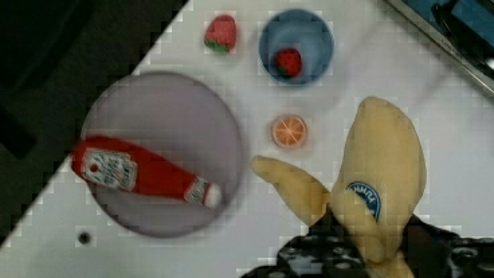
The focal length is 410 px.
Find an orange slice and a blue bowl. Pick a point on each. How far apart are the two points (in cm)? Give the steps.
Orange slice: at (283, 134), depth ≈ 60.1 cm
Blue bowl: at (297, 30), depth ≈ 60.6 cm
Offset in the image plane ≈ 15.5 cm
Depth offset = 60.6 - 60.1 = 0.5 cm
Distance = √(offset in the image plane² + depth offset²) = √(15.5² + 0.5²) = 15.5 cm
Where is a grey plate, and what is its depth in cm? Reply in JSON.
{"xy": [159, 110], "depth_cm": 61.0}
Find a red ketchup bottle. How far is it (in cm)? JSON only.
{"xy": [113, 164], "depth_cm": 55.6}
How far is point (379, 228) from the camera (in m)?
0.16
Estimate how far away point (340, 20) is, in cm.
61.5
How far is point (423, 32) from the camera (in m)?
0.62
